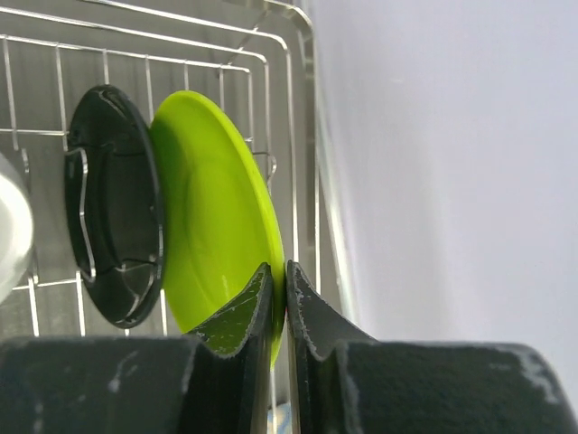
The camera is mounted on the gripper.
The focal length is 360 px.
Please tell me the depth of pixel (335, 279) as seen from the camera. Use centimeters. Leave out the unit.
42

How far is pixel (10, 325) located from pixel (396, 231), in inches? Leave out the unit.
14

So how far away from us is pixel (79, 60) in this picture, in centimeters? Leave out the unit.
27

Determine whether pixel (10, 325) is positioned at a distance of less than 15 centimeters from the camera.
Nope.

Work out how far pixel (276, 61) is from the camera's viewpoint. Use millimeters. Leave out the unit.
356

